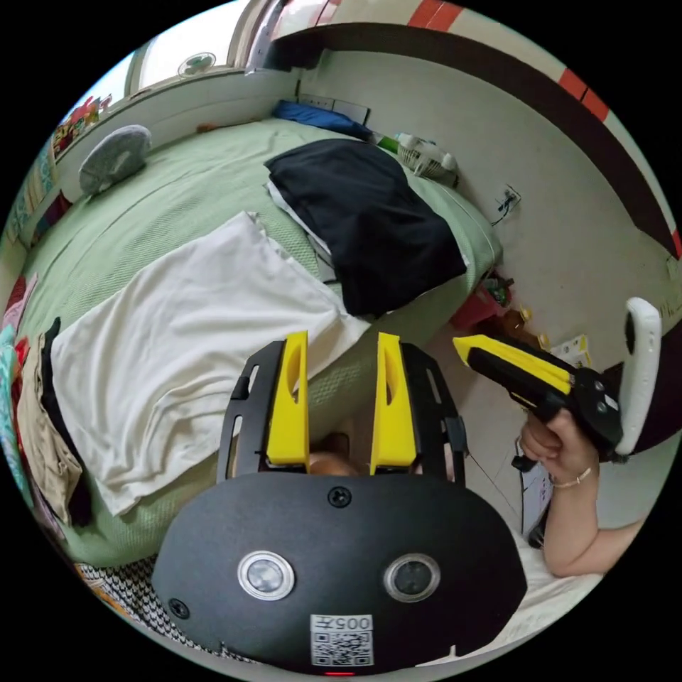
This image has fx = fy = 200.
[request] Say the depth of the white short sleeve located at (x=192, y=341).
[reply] 0.269 m or so.
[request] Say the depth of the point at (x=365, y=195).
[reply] 0.307 m or so.
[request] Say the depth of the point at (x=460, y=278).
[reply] 0.510 m or so.
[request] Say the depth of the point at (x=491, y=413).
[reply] 1.089 m or so.
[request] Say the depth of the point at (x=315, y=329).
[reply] 0.303 m or so.
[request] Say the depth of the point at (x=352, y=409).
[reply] 0.367 m or so.
